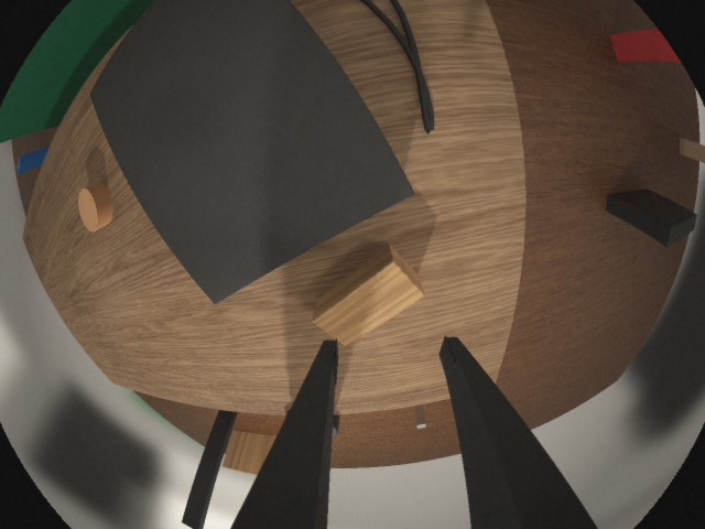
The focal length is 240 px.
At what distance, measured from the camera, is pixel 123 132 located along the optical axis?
97 millimetres

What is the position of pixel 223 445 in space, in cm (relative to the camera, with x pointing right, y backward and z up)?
(-88.3, -113.9, -123.6)

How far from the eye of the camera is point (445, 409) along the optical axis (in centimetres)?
189.8

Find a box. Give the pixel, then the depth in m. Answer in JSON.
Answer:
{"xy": [241, 137], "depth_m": 0.107}

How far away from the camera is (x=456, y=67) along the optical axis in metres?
0.115

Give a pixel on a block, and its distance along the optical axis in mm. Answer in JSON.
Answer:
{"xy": [368, 297], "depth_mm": 172}

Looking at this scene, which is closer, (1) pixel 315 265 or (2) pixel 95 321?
(1) pixel 315 265

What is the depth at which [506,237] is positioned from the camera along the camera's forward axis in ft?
0.576

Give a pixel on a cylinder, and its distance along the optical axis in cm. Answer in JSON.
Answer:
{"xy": [95, 206], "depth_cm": 14.2}

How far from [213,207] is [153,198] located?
2.17 inches

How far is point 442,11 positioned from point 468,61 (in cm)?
4.4

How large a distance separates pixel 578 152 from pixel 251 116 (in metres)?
1.538

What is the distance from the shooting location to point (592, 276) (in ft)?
3.745

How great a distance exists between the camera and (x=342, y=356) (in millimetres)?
249

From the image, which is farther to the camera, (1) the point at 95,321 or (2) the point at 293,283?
(1) the point at 95,321

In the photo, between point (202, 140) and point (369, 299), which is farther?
point (369, 299)

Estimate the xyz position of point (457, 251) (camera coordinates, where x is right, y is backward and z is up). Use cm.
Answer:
(8.6, -18.4, 1.0)

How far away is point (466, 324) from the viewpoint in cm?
22.3

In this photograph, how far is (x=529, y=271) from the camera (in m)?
1.145

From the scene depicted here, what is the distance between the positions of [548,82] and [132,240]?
5.030 feet
